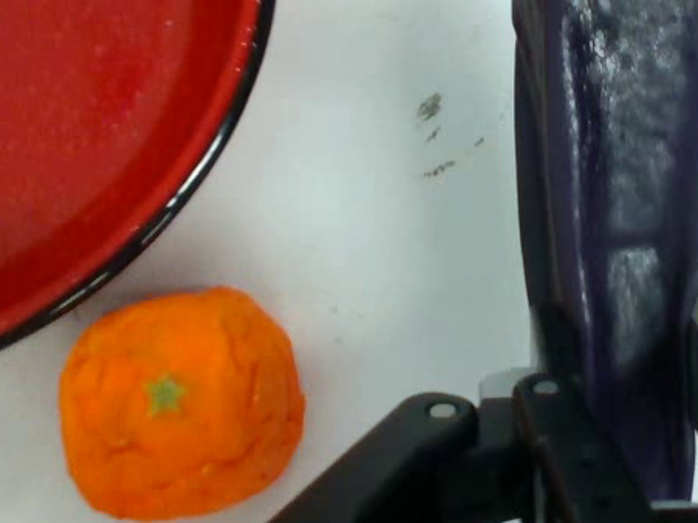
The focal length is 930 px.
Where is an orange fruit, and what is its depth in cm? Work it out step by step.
Position in the image: (183, 403)
Endpoints: (62, 425), (299, 385)
Apparent size = √((299 - 62)² + (425 - 385)²) = 240 px
Actual size ≈ 5.7 cm
Distance = focal length · actual size / apparent size = 930 · 5.7 / 240 = 22.1 cm
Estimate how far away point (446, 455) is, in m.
0.139
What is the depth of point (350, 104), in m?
0.287
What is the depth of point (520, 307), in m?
0.279
